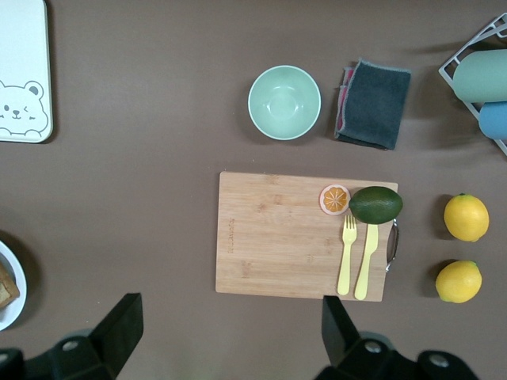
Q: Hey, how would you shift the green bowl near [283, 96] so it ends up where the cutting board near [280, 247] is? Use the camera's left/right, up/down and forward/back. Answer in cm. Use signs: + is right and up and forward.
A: -0.2, -27.5, 4.2
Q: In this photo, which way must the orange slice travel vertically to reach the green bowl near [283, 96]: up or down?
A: up
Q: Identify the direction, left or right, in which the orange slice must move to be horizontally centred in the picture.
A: left
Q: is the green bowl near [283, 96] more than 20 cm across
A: No.
